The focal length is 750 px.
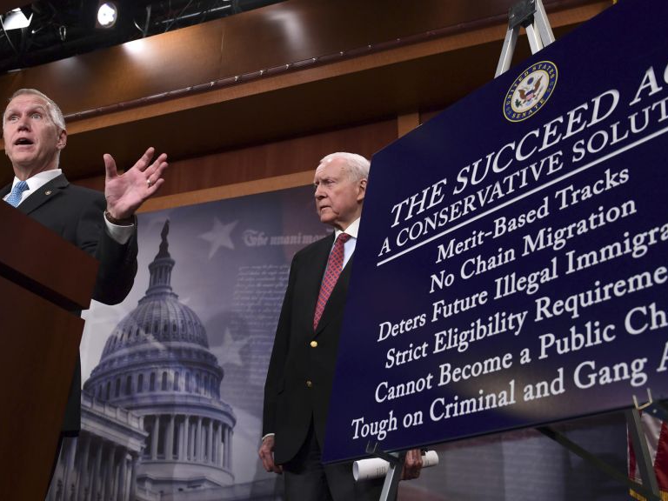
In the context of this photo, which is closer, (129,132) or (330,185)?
(330,185)

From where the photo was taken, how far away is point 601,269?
105 cm

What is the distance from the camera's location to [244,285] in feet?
11.7

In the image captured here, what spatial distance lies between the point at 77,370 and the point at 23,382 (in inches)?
18.6

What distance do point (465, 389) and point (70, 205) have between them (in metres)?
1.23

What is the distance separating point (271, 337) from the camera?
338 cm

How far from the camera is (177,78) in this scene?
397 centimetres

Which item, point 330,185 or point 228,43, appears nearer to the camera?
point 330,185

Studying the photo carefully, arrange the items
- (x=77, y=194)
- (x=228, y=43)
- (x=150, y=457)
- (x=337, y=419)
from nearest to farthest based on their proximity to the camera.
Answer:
(x=337, y=419) → (x=77, y=194) → (x=150, y=457) → (x=228, y=43)

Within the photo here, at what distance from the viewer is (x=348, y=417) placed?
1.34 meters

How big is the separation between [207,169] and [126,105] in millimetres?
542

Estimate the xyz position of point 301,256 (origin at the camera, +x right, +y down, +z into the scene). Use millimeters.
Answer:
(-112, 19, 2588)

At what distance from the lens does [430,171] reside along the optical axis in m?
1.50

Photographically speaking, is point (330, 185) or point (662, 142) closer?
point (662, 142)

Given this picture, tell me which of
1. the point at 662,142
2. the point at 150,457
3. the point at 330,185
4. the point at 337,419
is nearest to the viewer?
the point at 662,142

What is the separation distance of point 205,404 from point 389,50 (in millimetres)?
1830

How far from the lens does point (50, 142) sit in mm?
2237

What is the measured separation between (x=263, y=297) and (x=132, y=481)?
98 centimetres

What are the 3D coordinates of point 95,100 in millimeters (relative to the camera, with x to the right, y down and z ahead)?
(-1295, -814, 4096)

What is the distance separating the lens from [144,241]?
3.90 meters

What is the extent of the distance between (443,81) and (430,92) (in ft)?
0.33

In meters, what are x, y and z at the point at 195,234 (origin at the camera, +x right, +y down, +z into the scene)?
(-0.70, -0.08, 3.80)

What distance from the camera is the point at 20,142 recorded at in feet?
7.21
